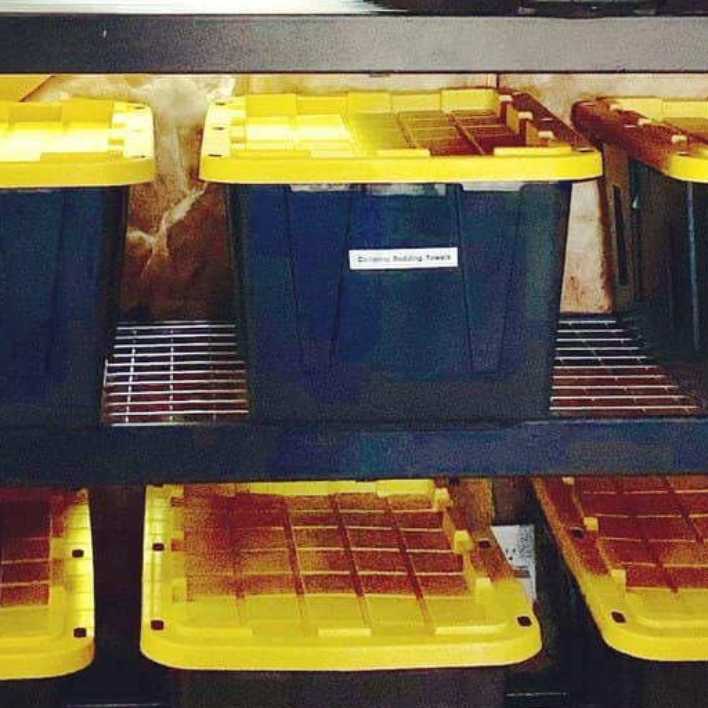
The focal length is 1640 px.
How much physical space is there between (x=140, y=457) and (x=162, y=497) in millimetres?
493

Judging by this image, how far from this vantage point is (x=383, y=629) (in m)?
2.25

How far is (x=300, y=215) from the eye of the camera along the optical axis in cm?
213

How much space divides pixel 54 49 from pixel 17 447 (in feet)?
1.71

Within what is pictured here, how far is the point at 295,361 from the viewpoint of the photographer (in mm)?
2180

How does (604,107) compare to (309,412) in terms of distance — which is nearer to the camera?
(309,412)

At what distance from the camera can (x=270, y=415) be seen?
2.19 meters

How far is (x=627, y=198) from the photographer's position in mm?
2673

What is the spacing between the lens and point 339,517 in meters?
2.63

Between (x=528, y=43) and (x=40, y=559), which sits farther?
(x=40, y=559)

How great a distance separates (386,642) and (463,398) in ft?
1.14

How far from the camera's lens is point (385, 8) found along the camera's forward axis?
7.12ft

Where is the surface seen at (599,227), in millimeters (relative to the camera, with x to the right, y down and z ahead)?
(455, -234, 3057)

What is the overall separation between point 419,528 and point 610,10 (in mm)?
926

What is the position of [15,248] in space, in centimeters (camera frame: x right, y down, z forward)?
(-43, -13, 211)

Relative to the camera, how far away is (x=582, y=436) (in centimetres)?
221

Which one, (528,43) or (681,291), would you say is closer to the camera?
(528,43)

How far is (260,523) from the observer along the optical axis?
2.58 meters

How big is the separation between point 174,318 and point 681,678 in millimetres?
1174

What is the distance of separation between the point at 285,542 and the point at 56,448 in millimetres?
476

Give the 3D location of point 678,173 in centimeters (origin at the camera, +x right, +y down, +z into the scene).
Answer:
(43, -24, 218)
